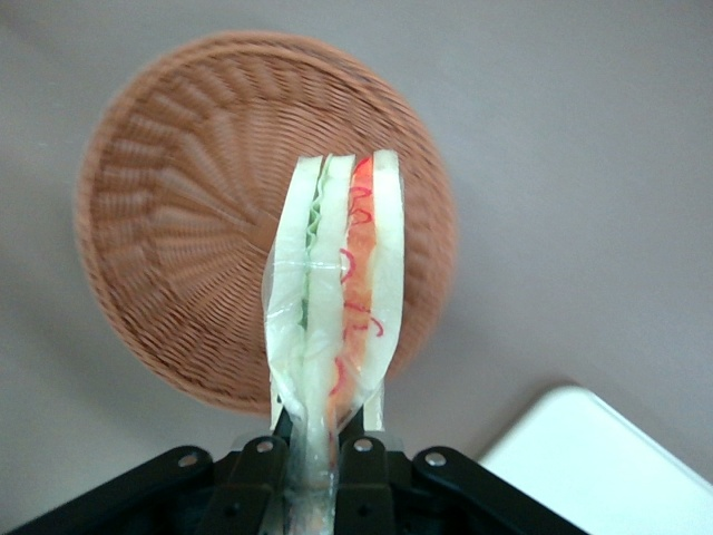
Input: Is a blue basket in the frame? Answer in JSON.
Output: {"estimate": false}
Input: Camera distance of the round reddish-brown basket @ (179, 224)? (Unit: mm) Roughly is fine. Answer in JSON.
Output: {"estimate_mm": 372}
Input: What's the camera depth reading for the point at (324, 97)? (Unit: mm) Roughly is fine. Answer in JSON.
Output: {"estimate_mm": 328}
Input: At which pixel can you see the sandwich, and how far away, in mm? Answer in JSON.
Output: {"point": [334, 301], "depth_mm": 141}
Input: Please compute the straight-line distance between the point at (223, 382) and the point at (214, 108). (Unit: mm) Roughly is fine. Answer in JSON.
Output: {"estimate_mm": 227}
